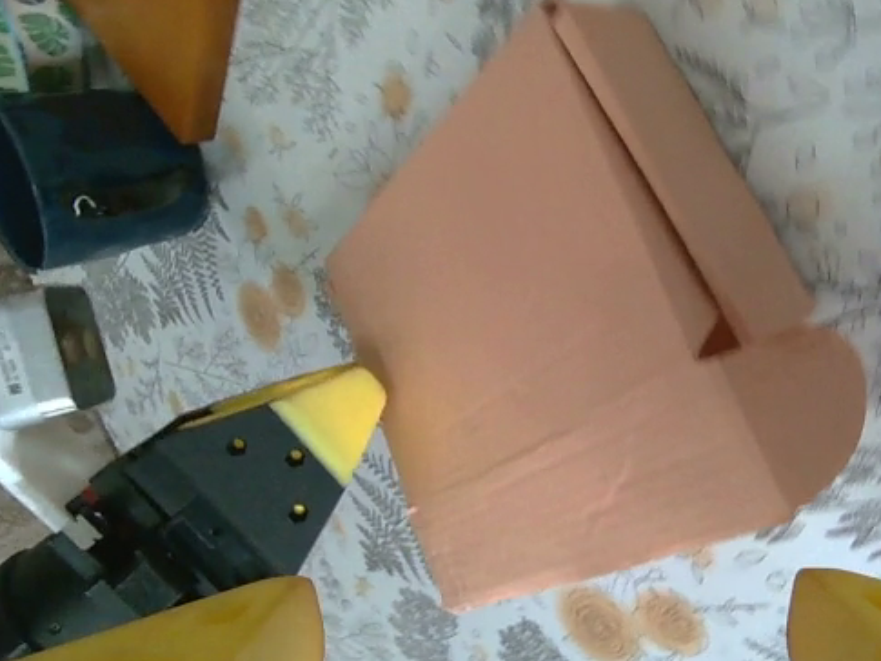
If a spotlight crossed the photo starting at the right edge, would it light the dark blue cup before or after lighting the centre?
after
If this photo were placed immediately to the right of another photo, would the dark blue cup be closer to the join than to this photo's outer edge?
yes
